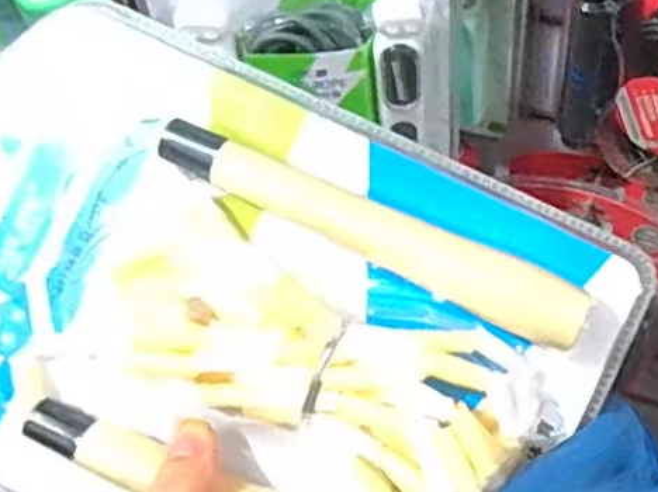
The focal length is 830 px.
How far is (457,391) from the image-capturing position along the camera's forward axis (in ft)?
0.883

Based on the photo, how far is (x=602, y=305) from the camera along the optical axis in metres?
0.289

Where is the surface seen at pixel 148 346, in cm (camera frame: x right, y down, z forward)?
(-5.8, 3.4, 29.1)

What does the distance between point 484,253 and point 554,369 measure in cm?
5.0

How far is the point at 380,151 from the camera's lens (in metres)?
0.304

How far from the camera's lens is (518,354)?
288 millimetres

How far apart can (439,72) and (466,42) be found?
6.4 cm

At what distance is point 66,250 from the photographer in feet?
1.048

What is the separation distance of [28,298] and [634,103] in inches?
14.95

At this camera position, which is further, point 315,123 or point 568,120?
point 568,120

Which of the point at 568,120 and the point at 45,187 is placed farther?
the point at 568,120

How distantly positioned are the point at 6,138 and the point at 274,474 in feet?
0.503

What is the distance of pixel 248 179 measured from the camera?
0.300 m

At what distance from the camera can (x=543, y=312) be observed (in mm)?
276

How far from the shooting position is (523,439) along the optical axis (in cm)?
28.8

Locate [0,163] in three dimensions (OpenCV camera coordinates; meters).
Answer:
(-0.114, -0.028, 0.325)

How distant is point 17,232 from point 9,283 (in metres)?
0.018

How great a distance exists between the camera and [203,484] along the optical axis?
278 millimetres

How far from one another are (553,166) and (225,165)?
42.0cm

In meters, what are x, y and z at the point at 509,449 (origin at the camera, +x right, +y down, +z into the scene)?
(0.062, 0.070, 0.275)
